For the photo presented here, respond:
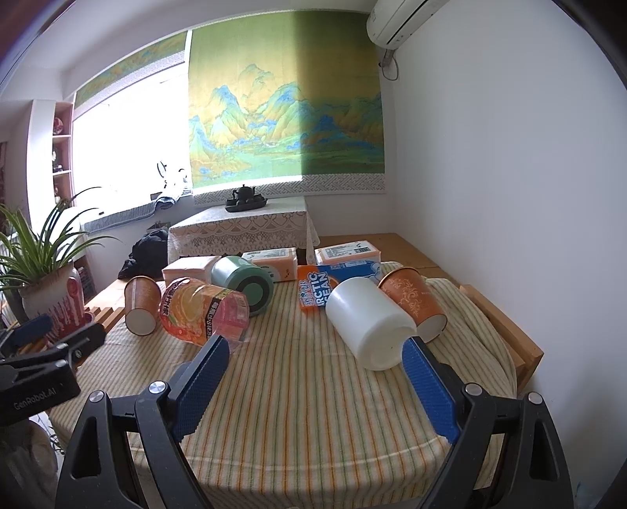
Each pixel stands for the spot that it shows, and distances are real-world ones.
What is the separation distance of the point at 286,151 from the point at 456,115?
1.191m

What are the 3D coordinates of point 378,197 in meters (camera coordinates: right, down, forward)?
(0.501, -0.583, 1.796)

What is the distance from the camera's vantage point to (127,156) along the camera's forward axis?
1.577 metres

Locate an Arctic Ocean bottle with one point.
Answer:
(333, 288)

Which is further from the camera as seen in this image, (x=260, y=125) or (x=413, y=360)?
(x=260, y=125)

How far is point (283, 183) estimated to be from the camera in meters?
1.715

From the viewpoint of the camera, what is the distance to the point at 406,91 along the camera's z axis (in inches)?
47.97

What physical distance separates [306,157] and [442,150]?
0.971m

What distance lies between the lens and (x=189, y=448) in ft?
0.508

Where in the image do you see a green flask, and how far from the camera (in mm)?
(245, 284), 338 mm

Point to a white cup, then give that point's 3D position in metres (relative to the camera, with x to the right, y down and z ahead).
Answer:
[370,323], at (0.054, 0.050, 0.226)

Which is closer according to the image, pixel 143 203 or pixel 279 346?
pixel 279 346

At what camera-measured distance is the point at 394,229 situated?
190.2 centimetres

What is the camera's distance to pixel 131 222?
1.703 metres

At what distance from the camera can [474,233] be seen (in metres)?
0.922

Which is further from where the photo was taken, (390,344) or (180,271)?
(180,271)

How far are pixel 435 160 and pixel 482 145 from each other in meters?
0.417

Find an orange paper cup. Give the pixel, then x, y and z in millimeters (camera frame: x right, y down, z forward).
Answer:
(414,304), at (118, 39, 269)

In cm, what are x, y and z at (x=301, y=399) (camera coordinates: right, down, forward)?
(-1.3, 12.9, 22.0)

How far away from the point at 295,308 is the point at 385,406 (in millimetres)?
216

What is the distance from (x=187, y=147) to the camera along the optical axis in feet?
5.087
